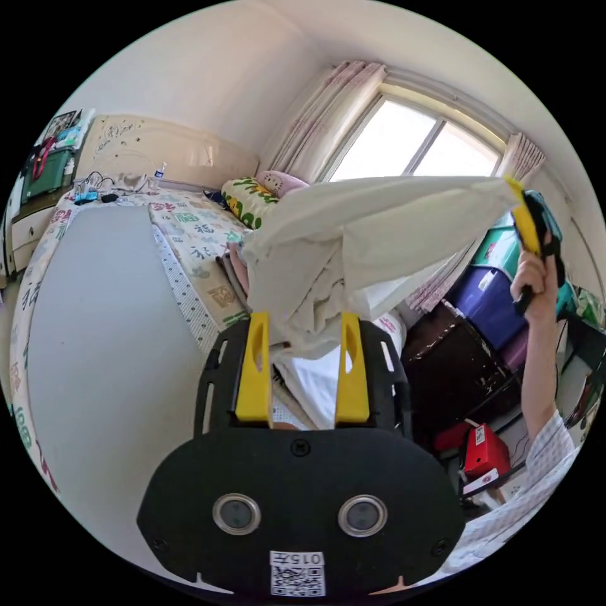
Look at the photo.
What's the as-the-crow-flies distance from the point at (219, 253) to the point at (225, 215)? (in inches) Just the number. 24.5
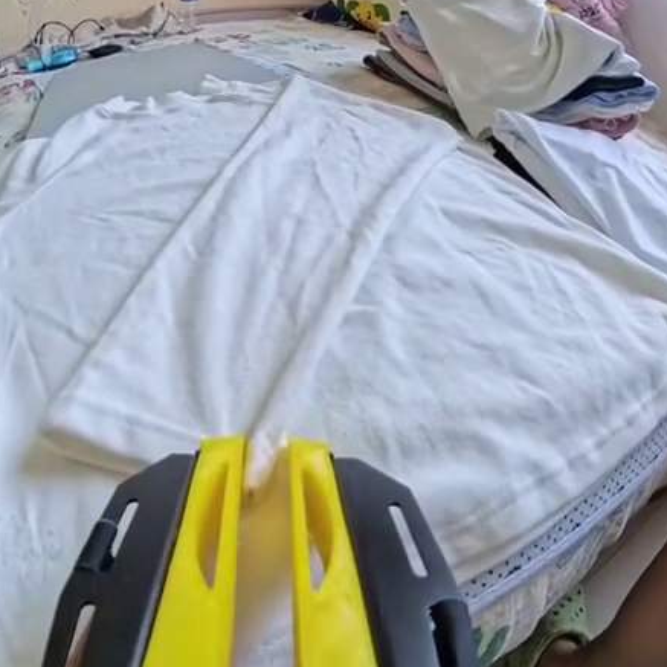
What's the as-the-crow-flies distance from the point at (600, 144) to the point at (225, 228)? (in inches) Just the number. 19.9
